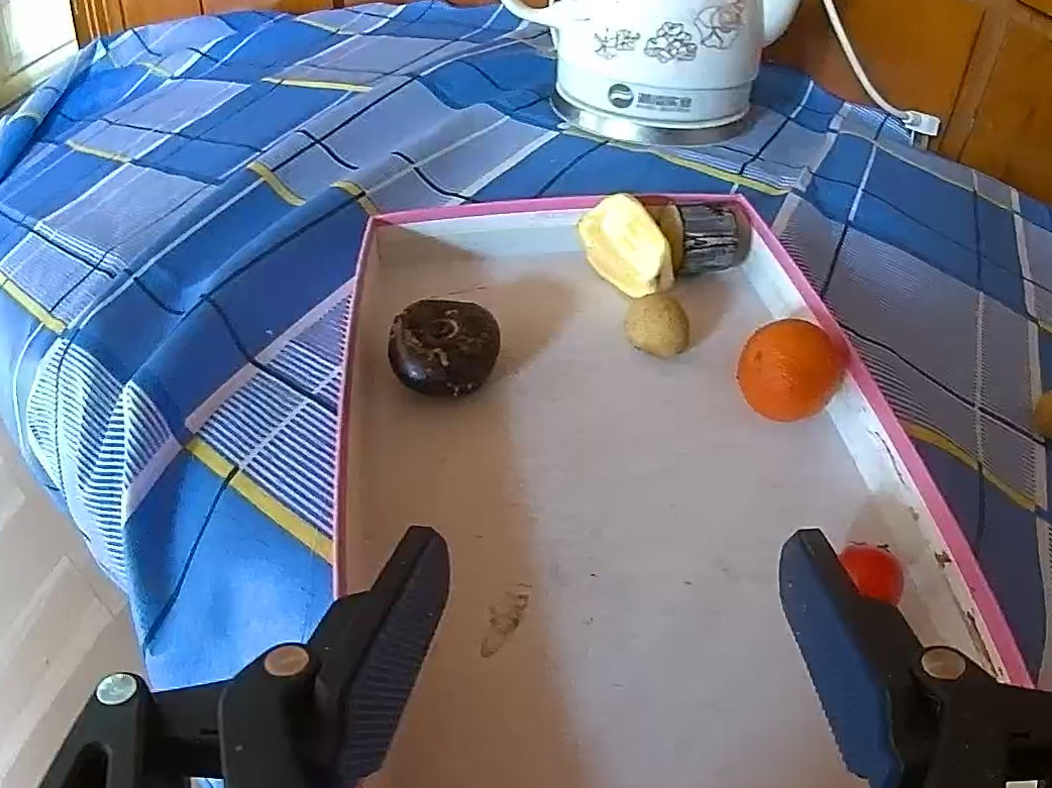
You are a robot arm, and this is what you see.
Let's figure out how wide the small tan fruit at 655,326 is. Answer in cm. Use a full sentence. Side to side, the width of the small tan fruit at 655,326 is about 2.6 centimetres.
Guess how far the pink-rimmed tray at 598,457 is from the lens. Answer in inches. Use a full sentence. The range from the camera to the pink-rimmed tray at 598,457 is 8.8 inches.
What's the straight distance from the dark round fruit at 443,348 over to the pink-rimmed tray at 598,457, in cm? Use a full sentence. The 3D distance between the dark round fruit at 443,348 and the pink-rimmed tray at 598,457 comes to 6.9 centimetres.
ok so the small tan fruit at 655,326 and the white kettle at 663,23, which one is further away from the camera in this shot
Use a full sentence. Of the small tan fruit at 655,326 and the white kettle at 663,23, the camera is farther from the white kettle.
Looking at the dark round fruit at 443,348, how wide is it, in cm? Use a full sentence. The real-world width of the dark round fruit at 443,348 is close to 4.3 centimetres.
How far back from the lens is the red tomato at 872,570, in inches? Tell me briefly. The red tomato at 872,570 sits 6.9 inches from the camera.
